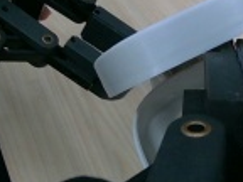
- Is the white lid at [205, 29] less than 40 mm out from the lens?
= no
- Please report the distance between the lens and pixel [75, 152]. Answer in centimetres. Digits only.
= 27.5
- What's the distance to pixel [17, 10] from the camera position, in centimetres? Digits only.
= 18.5
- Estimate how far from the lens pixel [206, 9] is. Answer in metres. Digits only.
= 0.098
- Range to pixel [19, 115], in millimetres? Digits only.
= 307
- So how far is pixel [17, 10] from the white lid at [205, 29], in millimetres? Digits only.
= 113
